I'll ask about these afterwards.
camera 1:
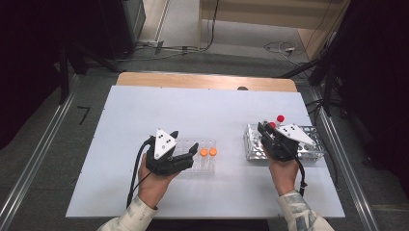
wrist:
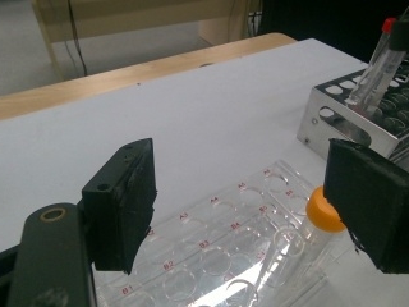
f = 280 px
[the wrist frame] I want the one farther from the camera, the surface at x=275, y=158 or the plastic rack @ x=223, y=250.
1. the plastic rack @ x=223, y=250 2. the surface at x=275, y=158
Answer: 2.
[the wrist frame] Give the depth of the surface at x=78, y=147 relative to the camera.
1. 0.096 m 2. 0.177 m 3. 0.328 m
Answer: 3.
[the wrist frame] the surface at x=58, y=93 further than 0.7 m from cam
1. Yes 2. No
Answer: 2.
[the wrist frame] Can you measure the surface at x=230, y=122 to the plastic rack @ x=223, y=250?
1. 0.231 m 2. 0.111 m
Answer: 1.
